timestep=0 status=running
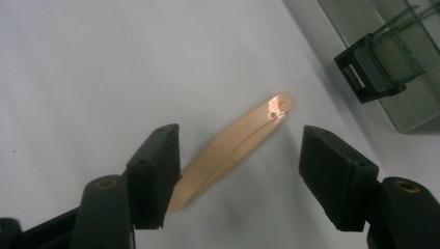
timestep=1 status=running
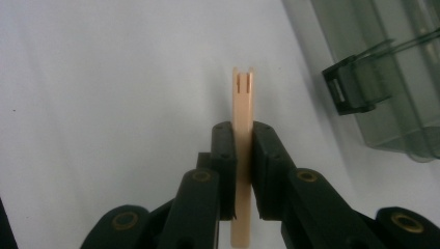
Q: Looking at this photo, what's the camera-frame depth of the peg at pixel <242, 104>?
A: Seen from the camera, the peg at pixel <242, 104> lies at a depth of 8.7 centimetres.
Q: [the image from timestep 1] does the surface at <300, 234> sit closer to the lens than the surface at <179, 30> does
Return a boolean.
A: true
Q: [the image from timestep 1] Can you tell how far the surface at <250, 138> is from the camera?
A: Seen from the camera, the surface at <250, 138> lies at a depth of 8.9 centimetres.
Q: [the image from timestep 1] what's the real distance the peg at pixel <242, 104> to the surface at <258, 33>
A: The distance from the peg at pixel <242, 104> to the surface at <258, 33> is 6.3 centimetres.
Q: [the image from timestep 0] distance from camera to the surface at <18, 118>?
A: The surface at <18, 118> lies at roughly 12.0 centimetres from the camera.
